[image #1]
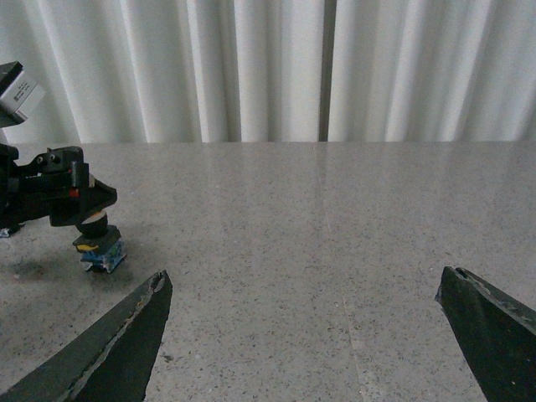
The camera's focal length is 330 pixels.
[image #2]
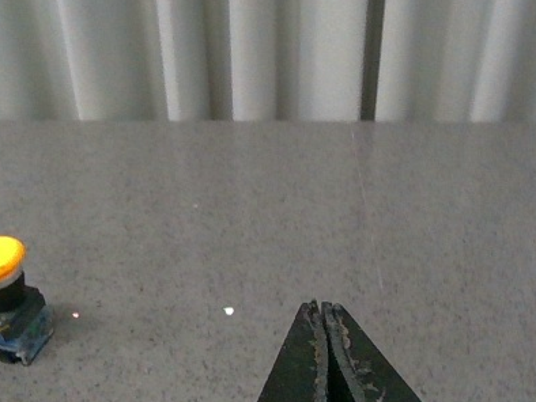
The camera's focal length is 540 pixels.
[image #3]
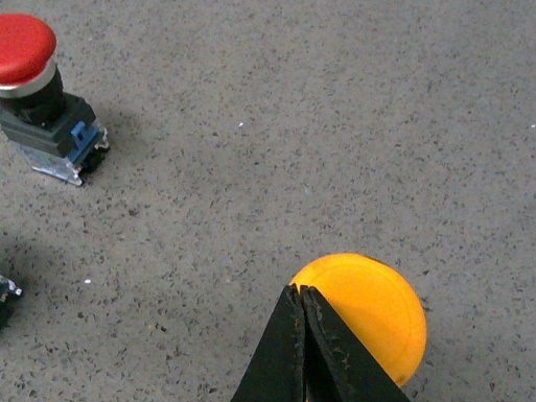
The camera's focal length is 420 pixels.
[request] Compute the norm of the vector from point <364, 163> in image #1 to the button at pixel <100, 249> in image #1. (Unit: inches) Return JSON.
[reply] {"value_in": 17.1}
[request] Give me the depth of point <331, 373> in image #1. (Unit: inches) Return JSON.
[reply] {"value_in": 9.6}
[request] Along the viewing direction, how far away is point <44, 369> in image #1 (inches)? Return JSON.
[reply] {"value_in": 2.4}
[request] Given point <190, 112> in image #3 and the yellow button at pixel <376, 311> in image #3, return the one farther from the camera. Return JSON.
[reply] {"value": "point <190, 112> in image #3"}
